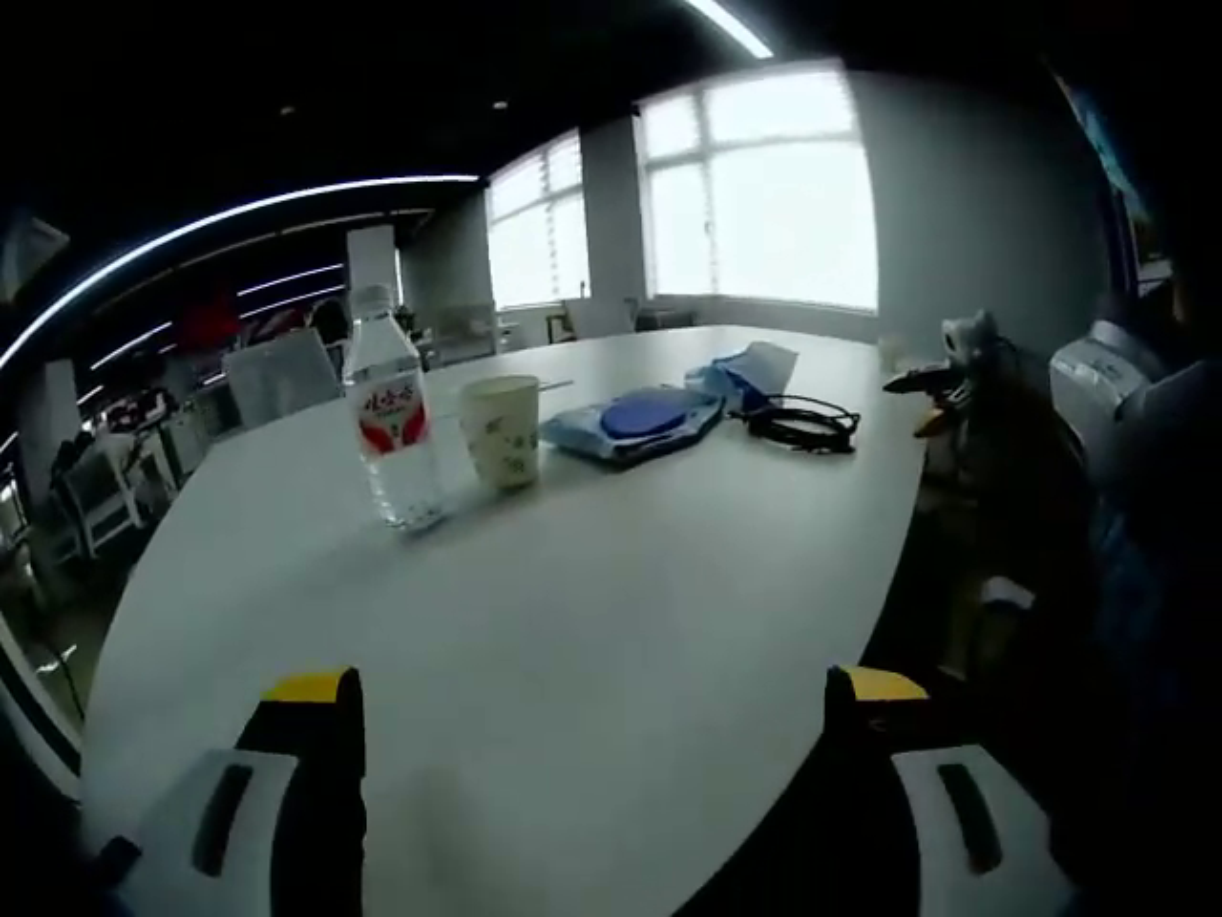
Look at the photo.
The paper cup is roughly 6.0cm across.
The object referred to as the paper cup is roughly 9.7cm long.
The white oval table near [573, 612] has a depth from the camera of 19.9cm.
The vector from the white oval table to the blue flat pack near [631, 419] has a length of 27.0cm.
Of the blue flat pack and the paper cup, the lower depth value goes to the paper cup.
